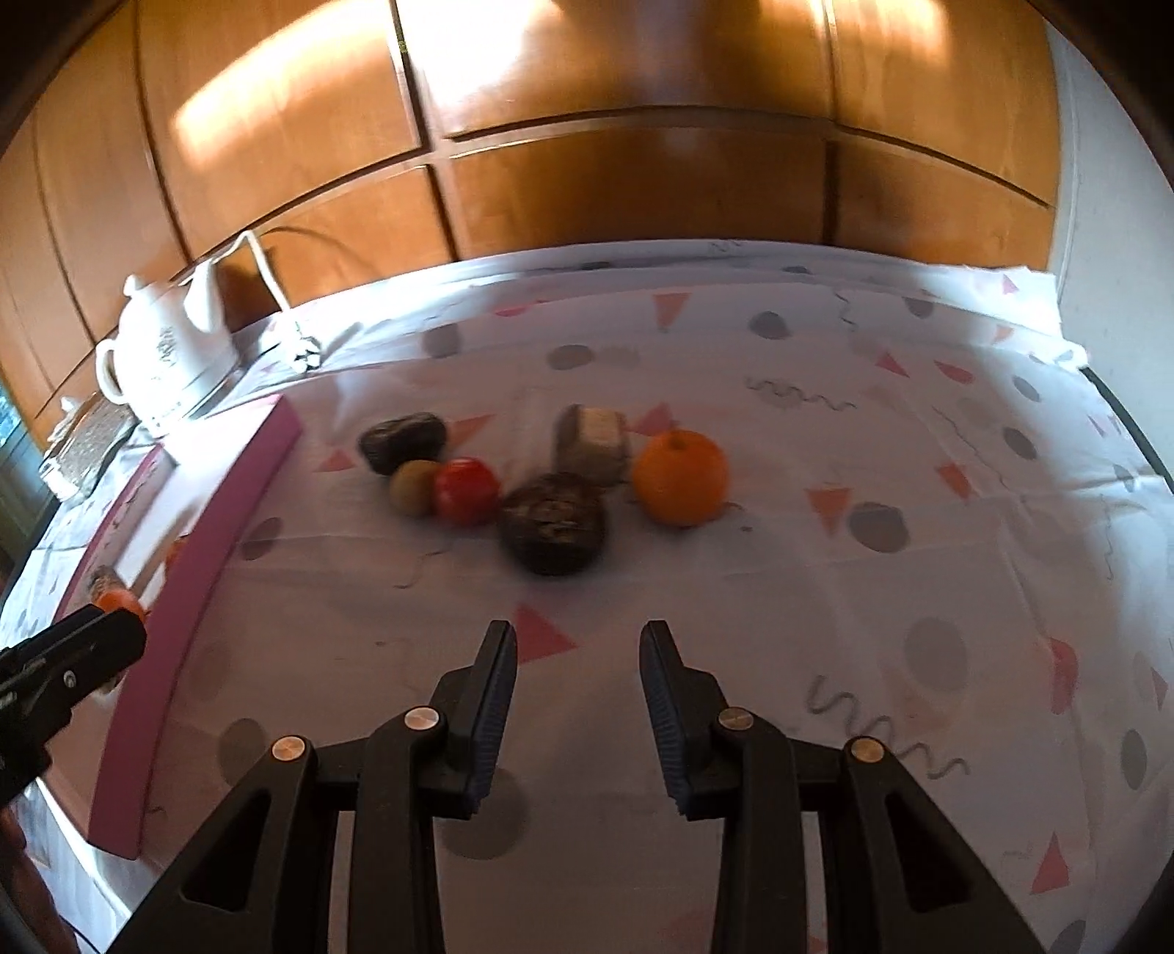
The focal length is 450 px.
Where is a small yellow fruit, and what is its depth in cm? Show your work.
Pixel: (409, 488)
Opposite edges: (407, 515), (418, 460)
Apparent size = √((418 − 407)² + (515 − 460)²) = 56 px
Real size ≈ 2.5 cm
Distance = focal length × real size / apparent size = 450 × 2.5 / 56 = 20.1 cm
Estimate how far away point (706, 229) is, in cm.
36.6
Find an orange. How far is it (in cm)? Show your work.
Pixel: (682, 472)
Opposite edges: (631, 470), (727, 485)
Apparent size = √((727 − 631)² + (485 − 470)²) = 97 px
Real size ≈ 3.8 cm
Distance = focal length × real size / apparent size = 450 × 3.8 / 97 = 17.6 cm
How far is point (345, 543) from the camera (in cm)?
19.4
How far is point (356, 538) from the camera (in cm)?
19.5
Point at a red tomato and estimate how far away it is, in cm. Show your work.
Pixel: (467, 492)
Opposite edges: (466, 458), (466, 526)
Apparent size = 526 − 458 = 68 px
Real size ≈ 2.9 cm
Distance = focal length × real size / apparent size = 450 × 2.9 / 68 = 19.2 cm
